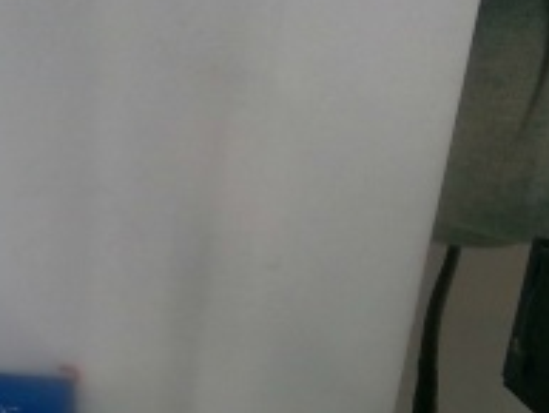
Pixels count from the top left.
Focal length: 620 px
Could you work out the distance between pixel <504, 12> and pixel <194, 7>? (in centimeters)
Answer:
21.8 centimeters
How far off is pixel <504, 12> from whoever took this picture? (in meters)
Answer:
0.372 meters
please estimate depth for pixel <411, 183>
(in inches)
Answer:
9.8 inches
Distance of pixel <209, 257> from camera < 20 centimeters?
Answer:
No
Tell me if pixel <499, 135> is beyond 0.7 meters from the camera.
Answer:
No
